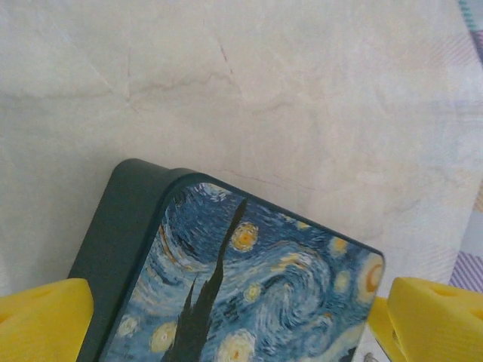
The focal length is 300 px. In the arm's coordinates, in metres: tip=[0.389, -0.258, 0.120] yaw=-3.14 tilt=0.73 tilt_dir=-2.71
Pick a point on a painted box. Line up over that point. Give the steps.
Painted box: pixel (226, 286)
Going straight down, the gripper lands at: (200, 268)
Gap right in the picture: about 0.012 m
Gap up in the picture: about -0.012 m
Picture right, in the arm's axes = (cos(yaw), sin(yaw)) = (cos(-3.14), sin(-3.14)) = (-1.000, -0.002)
Picture up, in the arm's axes = (-sin(yaw), cos(yaw)) = (0.002, -1.000)
Move = gap right * picture right + gap up * picture up = 0.012 * (-1.000, -0.002) + (-0.012) * (0.002, -1.000) = (-0.012, 0.012) m
Target = tip + move = (0.389, -0.258) + (-0.012, 0.012) = (0.377, -0.246) m
Length of the move = sqrt((-0.012)^2 + 0.012^2) = 0.017 m
Already lined up (within 0.02 m)? 0.017 < 0.02, so yes
